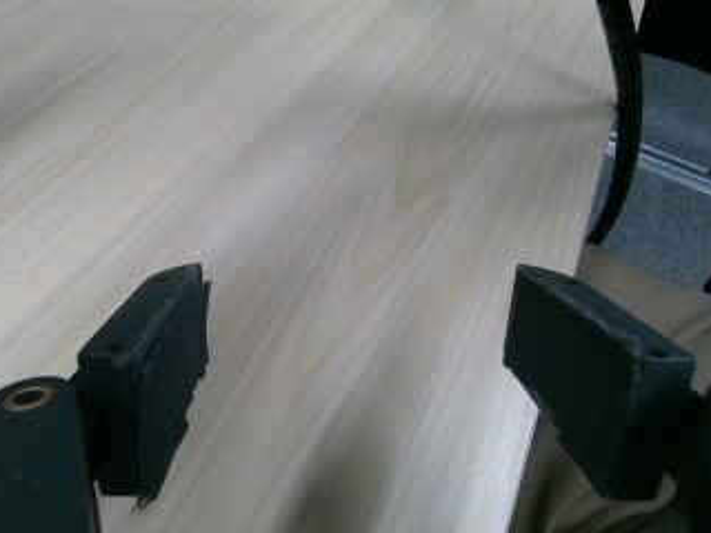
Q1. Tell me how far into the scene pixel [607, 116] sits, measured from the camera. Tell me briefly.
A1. 0.243 meters or so.

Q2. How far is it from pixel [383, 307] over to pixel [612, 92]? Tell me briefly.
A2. Close to 0.182 meters.

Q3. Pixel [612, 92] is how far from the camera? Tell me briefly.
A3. Approximately 0.255 meters.

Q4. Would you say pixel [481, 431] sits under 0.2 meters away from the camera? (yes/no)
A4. Yes

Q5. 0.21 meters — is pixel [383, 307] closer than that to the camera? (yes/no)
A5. Yes

